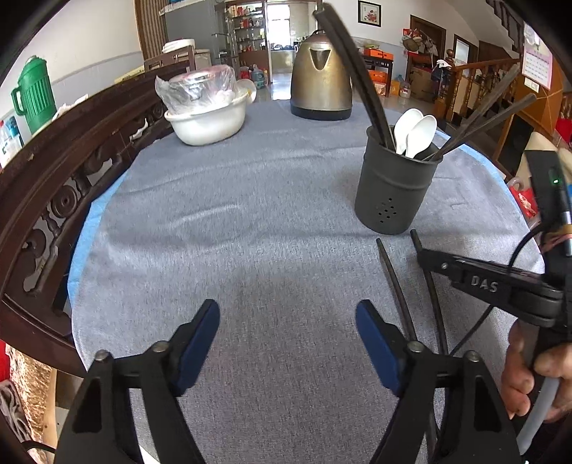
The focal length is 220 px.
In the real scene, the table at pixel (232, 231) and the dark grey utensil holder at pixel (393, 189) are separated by 6.9 in, point to point.
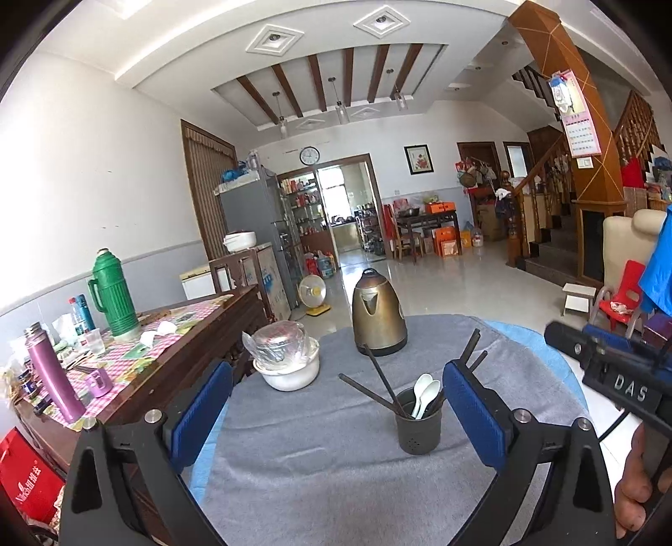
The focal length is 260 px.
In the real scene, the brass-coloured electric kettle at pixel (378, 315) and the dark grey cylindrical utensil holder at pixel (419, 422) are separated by 14.4 in, point to point.
